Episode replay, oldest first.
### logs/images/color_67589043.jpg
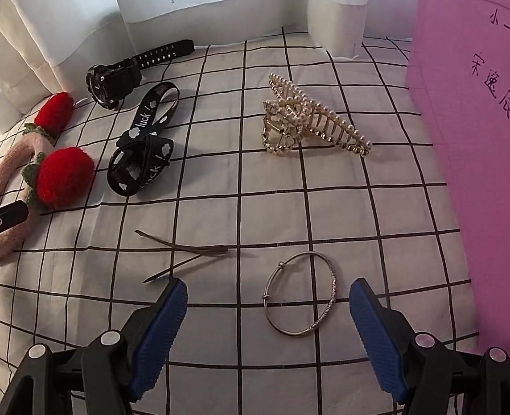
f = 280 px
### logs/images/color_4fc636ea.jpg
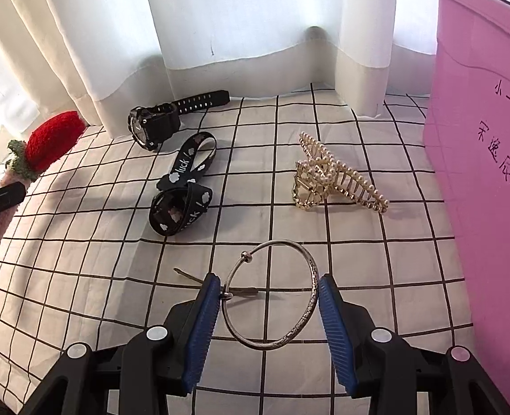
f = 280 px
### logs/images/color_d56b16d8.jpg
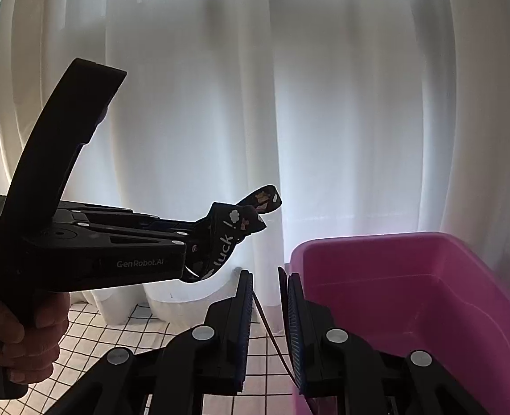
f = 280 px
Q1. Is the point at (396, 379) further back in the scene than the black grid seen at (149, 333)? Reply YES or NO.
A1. NO

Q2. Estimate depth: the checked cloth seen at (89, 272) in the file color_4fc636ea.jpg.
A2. About 0.225 m from the camera.

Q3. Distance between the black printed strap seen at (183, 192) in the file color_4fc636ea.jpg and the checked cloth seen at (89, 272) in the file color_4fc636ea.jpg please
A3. Best guess: 0.124 m.

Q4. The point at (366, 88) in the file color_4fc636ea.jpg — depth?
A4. Roughly 0.260 m.

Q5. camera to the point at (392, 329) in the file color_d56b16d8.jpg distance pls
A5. It's roughly 0.383 m from the lens.

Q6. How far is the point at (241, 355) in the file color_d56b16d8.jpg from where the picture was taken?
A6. Depth: 0.076 m.

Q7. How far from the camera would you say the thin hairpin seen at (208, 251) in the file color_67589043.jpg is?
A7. It's 0.178 m away.

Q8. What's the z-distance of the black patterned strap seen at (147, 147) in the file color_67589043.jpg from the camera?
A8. I'd estimate 0.188 m.

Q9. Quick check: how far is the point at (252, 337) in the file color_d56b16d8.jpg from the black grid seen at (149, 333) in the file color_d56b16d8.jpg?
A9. I get 0.194 m.

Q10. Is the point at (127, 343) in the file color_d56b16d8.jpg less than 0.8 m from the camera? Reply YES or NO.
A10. YES

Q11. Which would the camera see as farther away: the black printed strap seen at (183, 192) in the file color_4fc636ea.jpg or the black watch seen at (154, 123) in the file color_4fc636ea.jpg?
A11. the black watch

